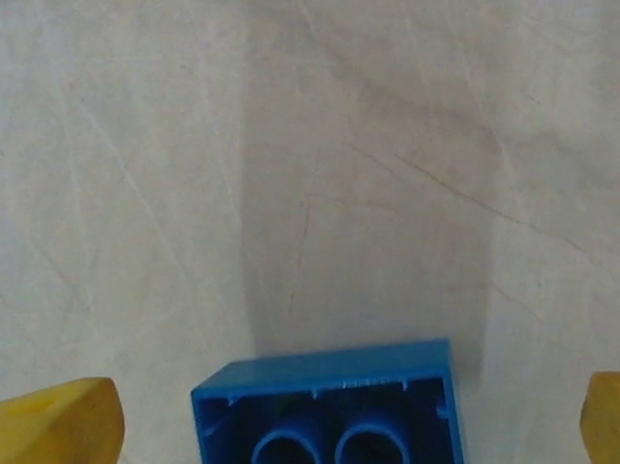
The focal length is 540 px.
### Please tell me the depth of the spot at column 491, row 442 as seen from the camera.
11.1cm or so.

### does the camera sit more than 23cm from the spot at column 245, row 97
No

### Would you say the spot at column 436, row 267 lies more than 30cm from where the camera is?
No

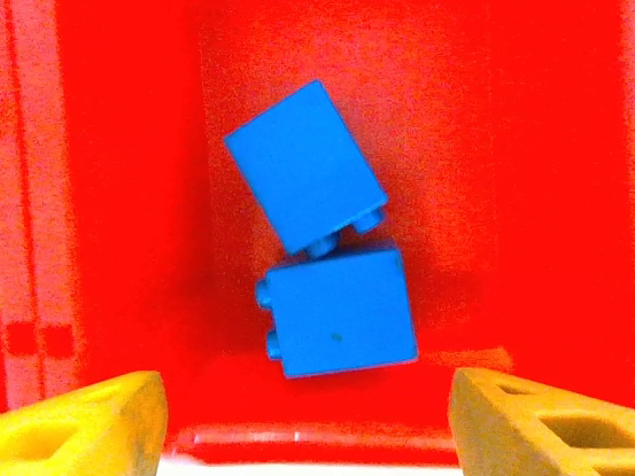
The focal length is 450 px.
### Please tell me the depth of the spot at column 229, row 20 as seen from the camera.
15.2cm or so.

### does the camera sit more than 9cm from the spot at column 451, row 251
Yes

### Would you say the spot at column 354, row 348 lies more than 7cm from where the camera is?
Yes

